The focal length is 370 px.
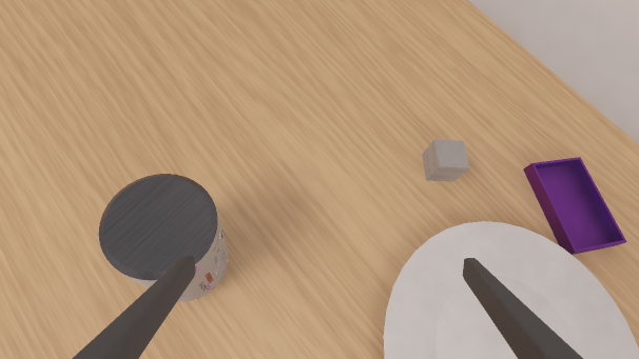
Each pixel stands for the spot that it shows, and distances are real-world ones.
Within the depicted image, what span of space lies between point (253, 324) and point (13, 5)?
46.1cm

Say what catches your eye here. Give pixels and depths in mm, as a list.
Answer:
- can [165,232]: 238 mm
- cube [445,160]: 389 mm
- plate [462,328]: 346 mm
- tray [574,205]: 427 mm

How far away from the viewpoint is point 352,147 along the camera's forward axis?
0.419m

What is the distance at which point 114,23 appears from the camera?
1.455 feet

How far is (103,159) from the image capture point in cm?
36.8

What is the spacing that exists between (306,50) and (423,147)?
193 mm

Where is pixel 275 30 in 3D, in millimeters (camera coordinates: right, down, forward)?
(-57, -195, 479)

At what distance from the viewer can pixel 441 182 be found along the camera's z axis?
0.417 m

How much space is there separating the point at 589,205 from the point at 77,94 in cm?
59.0

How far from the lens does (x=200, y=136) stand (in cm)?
39.6

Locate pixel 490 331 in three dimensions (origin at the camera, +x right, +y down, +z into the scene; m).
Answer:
(0.163, 0.144, 0.349)

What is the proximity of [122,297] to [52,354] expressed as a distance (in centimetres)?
6.2

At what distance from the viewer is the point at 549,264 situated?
14.93 inches

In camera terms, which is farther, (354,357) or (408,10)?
(408,10)

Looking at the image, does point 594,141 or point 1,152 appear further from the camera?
point 594,141

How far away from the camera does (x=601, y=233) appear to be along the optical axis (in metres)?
0.417

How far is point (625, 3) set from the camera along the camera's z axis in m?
0.546
